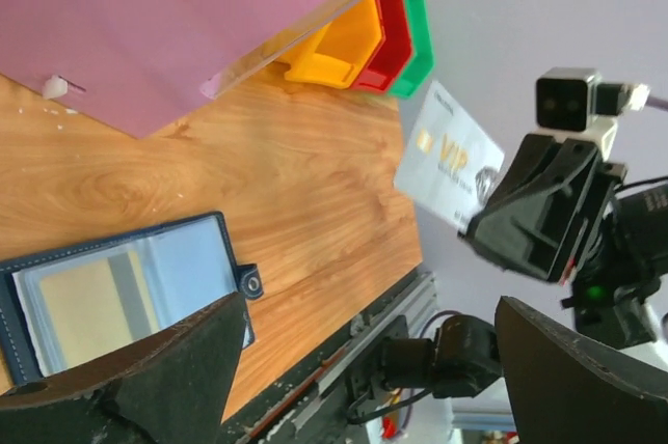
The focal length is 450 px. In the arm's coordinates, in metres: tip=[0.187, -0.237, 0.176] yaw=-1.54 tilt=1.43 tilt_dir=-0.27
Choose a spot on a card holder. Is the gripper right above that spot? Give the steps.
Card holder: pixel (27, 284)
Going straight down, the gripper lands at: (68, 335)
Error right in the image ~ -0.023 m
Error up in the image ~ 0.019 m
Image right, in the arm's axes = (cos(yaw), sin(yaw)) = (cos(-1.54), sin(-1.54)) = (0.031, -1.000)
Image up, in the arm's axes = (-sin(yaw), cos(yaw)) = (1.000, 0.031)
Move = error right * image right + error up * image up = -0.023 * (0.031, -1.000) + 0.019 * (1.000, 0.031) = (0.018, 0.024) m
Goal = tip + move = (0.187, -0.237) + (0.018, 0.024) = (0.205, -0.213) m
Length of the move = sqrt(0.018**2 + 0.024**2) = 0.030 m
Lined up (within 0.02 m)? 0.030 >= 0.02, so no
